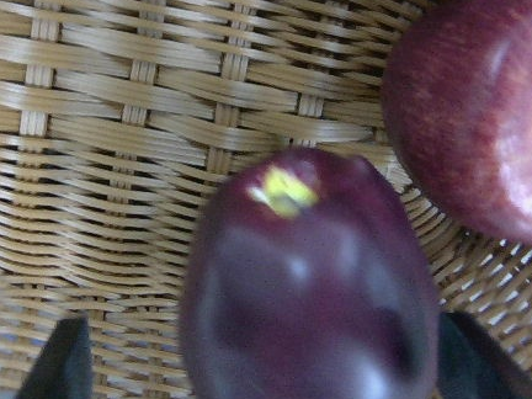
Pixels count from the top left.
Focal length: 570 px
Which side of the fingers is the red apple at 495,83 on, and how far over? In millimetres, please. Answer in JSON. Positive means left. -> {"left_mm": -60}
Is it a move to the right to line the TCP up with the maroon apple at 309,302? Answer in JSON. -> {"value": true}
